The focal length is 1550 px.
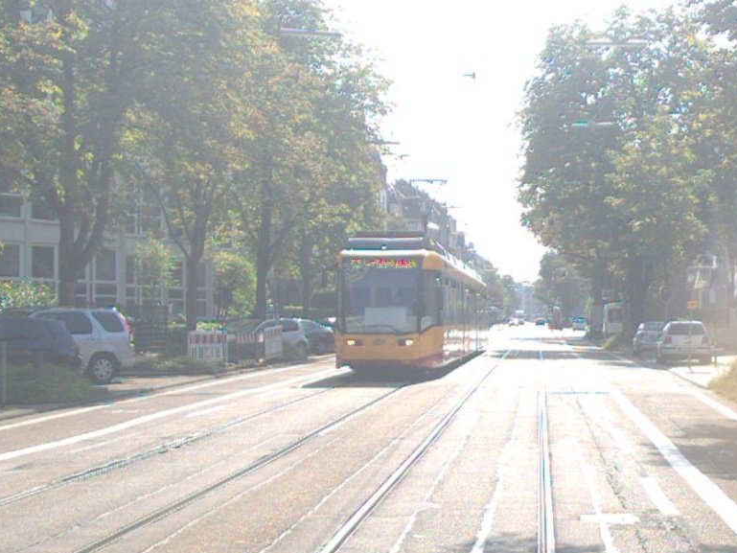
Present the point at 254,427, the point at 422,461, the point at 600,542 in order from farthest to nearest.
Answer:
the point at 254,427
the point at 422,461
the point at 600,542

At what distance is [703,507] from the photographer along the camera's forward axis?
12.1m

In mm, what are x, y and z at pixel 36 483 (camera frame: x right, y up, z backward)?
(-2929, -1771, -14368)

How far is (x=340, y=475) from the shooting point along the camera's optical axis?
571 inches

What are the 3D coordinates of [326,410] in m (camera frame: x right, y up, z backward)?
(-0.64, -1.99, -24.29)

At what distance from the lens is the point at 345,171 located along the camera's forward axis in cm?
6761

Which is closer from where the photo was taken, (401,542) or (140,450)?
(401,542)

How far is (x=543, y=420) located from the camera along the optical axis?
2252 centimetres

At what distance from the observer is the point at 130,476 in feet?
48.2

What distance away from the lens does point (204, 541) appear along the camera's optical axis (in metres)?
10.4

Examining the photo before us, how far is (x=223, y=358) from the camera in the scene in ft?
151

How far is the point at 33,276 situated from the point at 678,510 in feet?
180

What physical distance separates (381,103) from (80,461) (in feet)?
169

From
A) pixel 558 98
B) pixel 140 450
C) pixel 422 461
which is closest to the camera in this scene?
pixel 422 461

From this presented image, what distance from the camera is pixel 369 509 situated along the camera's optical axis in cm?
1222

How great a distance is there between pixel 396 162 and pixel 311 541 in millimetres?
56553

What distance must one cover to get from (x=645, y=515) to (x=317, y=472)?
13.9ft

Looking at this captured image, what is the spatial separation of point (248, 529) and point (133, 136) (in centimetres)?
3506

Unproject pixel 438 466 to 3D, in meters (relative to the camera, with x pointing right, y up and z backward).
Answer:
(0.70, -1.82, -15.66)

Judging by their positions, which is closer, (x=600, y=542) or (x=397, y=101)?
(x=600, y=542)

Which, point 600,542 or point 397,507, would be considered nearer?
point 600,542

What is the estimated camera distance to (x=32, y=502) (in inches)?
507

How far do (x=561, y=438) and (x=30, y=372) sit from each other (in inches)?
512
